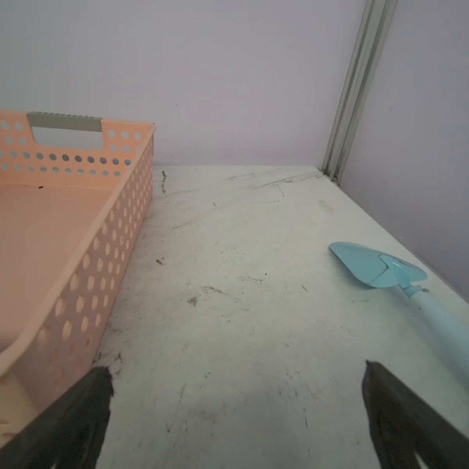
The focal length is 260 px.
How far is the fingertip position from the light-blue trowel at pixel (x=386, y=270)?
Close to 19.4 cm.

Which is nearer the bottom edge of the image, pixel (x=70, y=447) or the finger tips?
Pixel (x=70, y=447) is closer to the bottom edge than the finger tips.

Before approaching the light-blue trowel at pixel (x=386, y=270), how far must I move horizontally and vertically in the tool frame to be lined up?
Go 13.8 cm right and 4.9 cm down.

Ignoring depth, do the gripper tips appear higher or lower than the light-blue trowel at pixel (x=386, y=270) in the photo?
In the photo, the gripper tips appear lower than the light-blue trowel at pixel (x=386, y=270).

